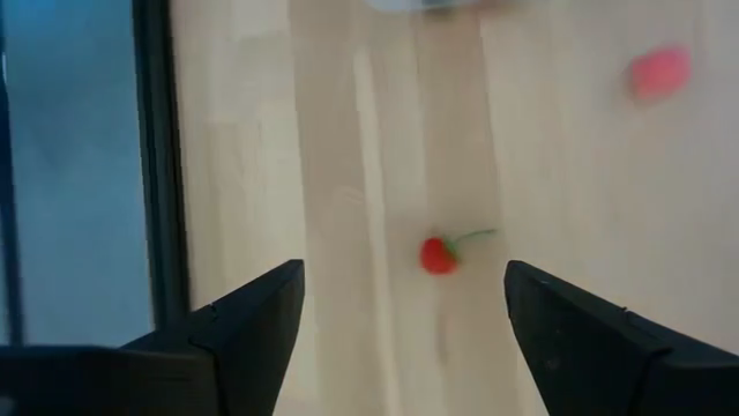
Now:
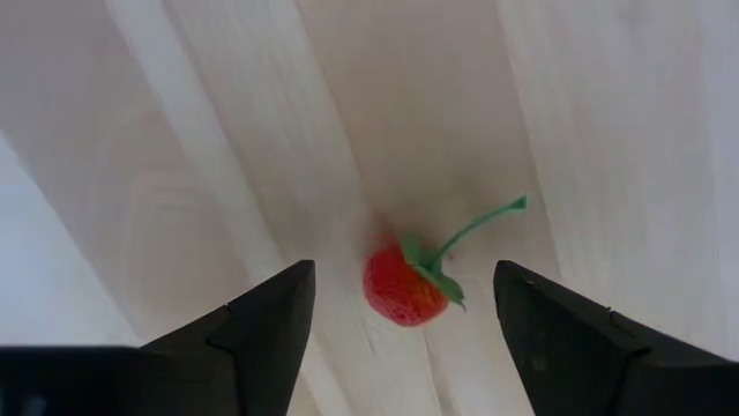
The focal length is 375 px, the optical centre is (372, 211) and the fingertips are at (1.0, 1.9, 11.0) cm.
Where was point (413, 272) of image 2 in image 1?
[446, 250]
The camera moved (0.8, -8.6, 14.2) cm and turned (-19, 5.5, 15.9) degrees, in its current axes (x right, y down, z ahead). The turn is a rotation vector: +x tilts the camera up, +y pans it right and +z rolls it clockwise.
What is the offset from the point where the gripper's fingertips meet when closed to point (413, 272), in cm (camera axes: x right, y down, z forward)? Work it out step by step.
Same point in image 1: (446, 250)
Lens distortion: small
With the camera's turn undone = (446, 250) rotated by (19, -5.5, -15.9) degrees = (401, 108)
Parallax in y = 108 - 272 = -164 px
Pixels from centre = 108 - 211 = -103 px
Depth = (focal length * move down - pixels from centre * move ahead) / parallax = (375 * (-8.6) - (-103) * 14.2) / (-164) = (-3225 - (-1462.6)) / (-164) = -1762.4 / (-164) = 10.7 cm
Right of the camera = (x - centre x) * depth / focal length = (413 - 372) * 10.7 / 375 = 1.2 cm
Down from the camera = (y - centre y) * depth / focal length = (272 - 211) * 10.7 / 375 = 1.7 cm
Offset = (right, down, depth) - fingertips = (1.2, 1.7, 10.7) - (1.0, 1.9, 11.0) = (0.2, -0.2, -0.3) cm
Between the fingers? yes
